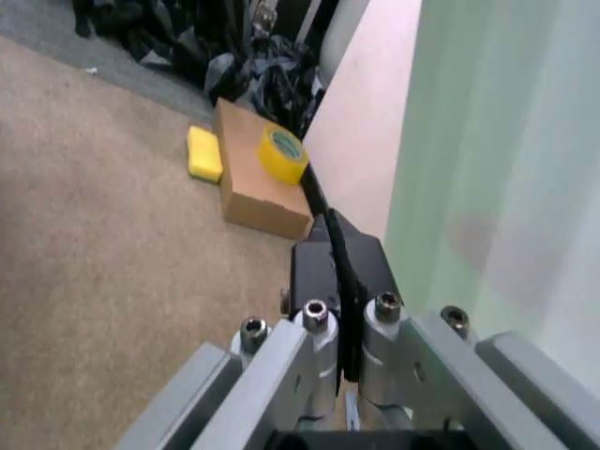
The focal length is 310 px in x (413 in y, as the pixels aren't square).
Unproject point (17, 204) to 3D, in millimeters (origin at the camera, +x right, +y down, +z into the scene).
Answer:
(-384, -23, 415)

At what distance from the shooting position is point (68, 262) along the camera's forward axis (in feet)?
1.34

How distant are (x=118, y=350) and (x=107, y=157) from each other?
0.969ft

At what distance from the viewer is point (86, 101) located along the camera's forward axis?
60.1cm

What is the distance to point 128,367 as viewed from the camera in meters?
0.38

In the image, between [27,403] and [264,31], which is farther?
[264,31]

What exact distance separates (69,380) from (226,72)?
64.0cm

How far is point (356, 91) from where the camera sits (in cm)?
74.6

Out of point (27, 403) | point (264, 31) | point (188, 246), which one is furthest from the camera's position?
point (264, 31)

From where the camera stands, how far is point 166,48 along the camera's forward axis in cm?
78.8

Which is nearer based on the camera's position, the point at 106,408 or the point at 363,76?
the point at 106,408

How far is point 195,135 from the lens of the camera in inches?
26.94

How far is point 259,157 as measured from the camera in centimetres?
71.4

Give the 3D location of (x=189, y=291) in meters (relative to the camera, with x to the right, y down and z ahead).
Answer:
(-0.170, 0.077, 0.485)

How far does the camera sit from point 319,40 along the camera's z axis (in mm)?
1246

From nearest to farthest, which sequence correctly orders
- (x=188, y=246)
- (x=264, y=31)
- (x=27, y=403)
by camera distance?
(x=27, y=403)
(x=188, y=246)
(x=264, y=31)

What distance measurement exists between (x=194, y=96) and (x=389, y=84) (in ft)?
1.71

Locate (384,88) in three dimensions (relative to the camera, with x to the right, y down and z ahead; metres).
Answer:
(0.194, -0.228, 0.666)

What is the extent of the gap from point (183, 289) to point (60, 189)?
217 mm

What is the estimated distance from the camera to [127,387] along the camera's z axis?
36.2cm

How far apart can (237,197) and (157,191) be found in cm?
14.8

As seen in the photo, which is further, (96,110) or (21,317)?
(96,110)
